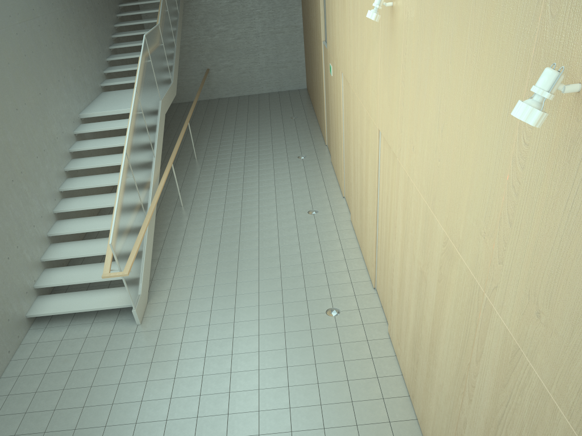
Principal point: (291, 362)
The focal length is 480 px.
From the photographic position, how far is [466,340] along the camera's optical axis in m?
3.11

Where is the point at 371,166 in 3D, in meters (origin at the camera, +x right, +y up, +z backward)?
(0.96, 2.35, -5.78)

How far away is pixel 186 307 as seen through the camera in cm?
660

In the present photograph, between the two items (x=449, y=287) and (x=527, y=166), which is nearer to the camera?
(x=527, y=166)

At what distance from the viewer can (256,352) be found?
18.8ft

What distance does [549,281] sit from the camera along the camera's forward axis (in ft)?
6.66

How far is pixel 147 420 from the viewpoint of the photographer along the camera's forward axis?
16.6ft

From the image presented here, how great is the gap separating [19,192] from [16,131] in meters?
0.88

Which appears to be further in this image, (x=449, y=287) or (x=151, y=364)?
(x=151, y=364)

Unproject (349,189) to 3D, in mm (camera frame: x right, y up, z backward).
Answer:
(987, 2898, -8105)

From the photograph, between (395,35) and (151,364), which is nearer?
(395,35)

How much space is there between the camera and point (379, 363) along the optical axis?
5390 mm

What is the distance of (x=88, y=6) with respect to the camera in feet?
32.7

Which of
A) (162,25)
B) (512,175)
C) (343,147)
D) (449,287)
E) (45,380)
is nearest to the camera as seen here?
(512,175)

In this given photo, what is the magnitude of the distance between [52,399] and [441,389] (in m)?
4.21

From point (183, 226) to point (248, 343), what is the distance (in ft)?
12.3

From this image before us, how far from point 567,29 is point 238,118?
44.0 ft

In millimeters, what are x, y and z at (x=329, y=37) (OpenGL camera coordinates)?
(676, 5740, -8513)

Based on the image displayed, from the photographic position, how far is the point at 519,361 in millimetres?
2381

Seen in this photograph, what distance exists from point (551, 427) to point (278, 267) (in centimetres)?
550

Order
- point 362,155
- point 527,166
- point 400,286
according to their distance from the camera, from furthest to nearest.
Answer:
point 362,155 → point 400,286 → point 527,166

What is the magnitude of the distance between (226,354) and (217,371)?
31cm

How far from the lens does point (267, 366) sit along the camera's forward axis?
553cm
